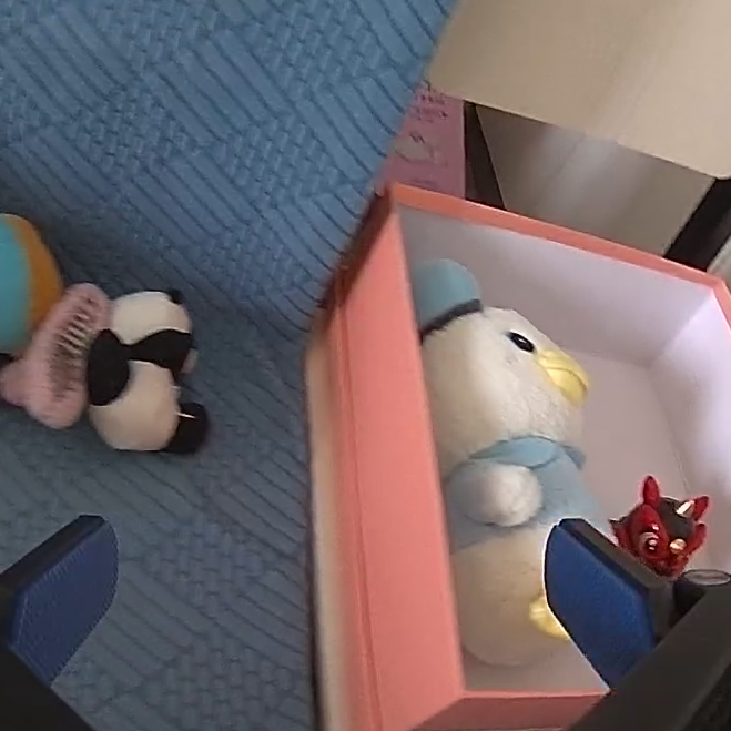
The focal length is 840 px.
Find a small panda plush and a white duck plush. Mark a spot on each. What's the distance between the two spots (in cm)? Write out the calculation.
Small panda plush: at (145, 383), depth ≈ 48.5 cm
White duck plush: at (501, 406), depth ≈ 49.1 cm
Offset in the image plane ≈ 21.1 cm
Depth offset = 49.1 - 48.5 = 0.6 cm
Straight-line distance = sqrt(offset in the image plane^2 + depth offset^2) = sqrt(21.1^2 + 0.6^2) = 21.1 cm
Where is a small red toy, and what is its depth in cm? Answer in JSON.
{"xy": [664, 538], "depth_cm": 50.7}
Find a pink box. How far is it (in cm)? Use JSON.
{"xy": [382, 416], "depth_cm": 49.8}
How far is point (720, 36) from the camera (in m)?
0.544
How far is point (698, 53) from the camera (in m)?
0.553
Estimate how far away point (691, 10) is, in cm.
52.6
